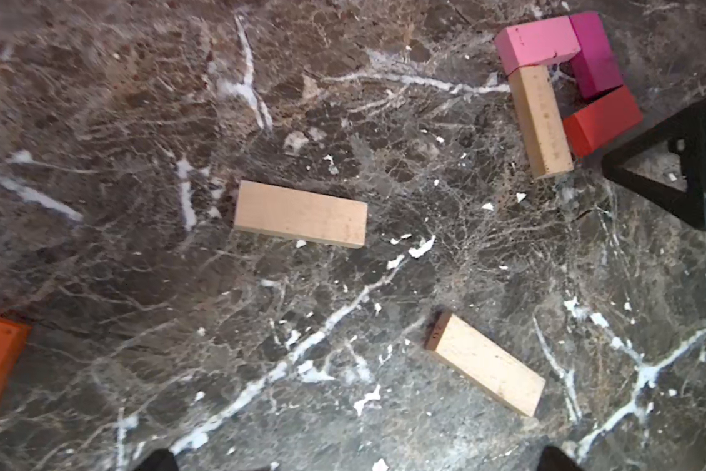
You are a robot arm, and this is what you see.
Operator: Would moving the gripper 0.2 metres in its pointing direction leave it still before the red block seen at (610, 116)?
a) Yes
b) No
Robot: a
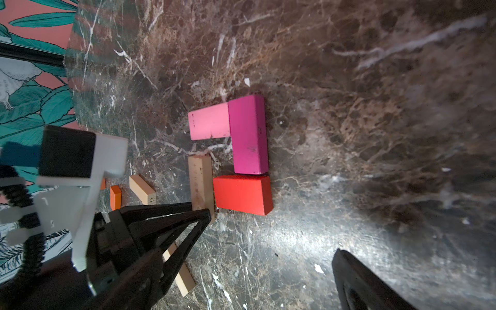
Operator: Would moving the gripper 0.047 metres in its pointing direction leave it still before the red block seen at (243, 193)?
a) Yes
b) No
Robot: a
